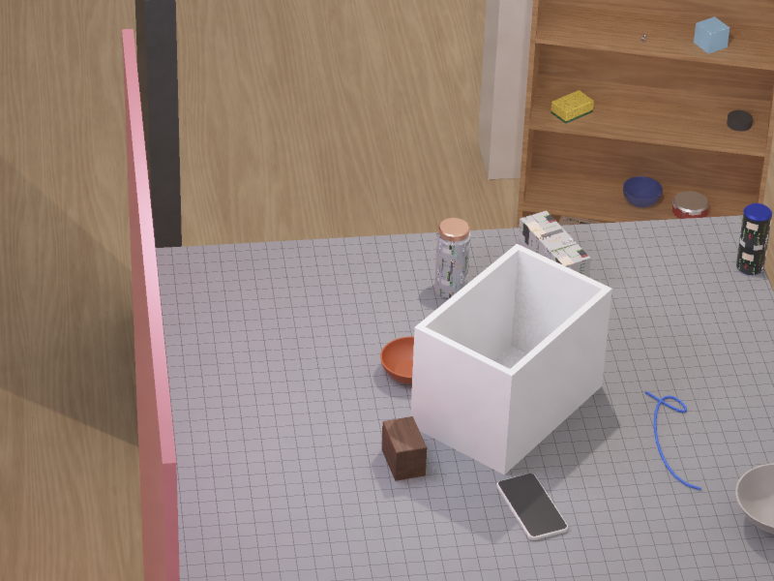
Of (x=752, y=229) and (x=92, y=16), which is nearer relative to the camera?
(x=752, y=229)

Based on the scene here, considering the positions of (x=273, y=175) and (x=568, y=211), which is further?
(x=273, y=175)

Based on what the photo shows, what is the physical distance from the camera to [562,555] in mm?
4314

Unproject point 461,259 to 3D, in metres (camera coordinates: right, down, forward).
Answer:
(0.135, -0.057, 4.776)

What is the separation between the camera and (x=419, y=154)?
269.10 inches

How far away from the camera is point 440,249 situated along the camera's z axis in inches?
187.85

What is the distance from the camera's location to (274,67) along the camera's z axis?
7.137m

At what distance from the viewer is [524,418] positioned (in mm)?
4440

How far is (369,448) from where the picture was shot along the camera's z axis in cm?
450.7

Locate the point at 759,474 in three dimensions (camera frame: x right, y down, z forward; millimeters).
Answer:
(629, 311, 4427)

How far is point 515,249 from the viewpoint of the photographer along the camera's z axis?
459.8cm

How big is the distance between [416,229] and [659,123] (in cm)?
76.3

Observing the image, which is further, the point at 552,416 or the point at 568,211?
the point at 568,211

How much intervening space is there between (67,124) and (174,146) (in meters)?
1.583

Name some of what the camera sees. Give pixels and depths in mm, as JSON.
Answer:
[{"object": "phone", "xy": [532, 506], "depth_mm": 4392}, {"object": "jar", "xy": [452, 257], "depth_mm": 4769}]

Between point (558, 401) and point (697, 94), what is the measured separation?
1.809 metres

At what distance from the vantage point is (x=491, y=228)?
6593 mm

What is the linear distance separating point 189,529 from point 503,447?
1.794ft
